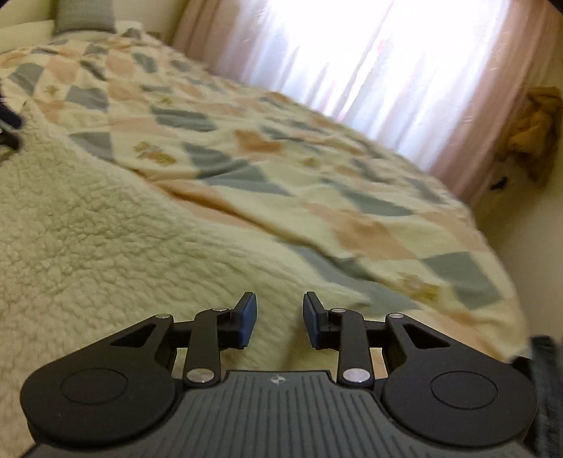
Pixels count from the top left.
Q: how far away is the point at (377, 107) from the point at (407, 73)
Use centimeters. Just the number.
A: 31.9
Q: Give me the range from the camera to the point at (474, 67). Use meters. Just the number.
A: 1.023
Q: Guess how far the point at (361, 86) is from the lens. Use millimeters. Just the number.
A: 1395
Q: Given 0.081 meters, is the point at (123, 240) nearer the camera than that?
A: no
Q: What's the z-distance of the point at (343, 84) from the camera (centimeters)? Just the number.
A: 138.0
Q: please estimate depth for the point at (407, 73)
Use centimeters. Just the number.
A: 124.6
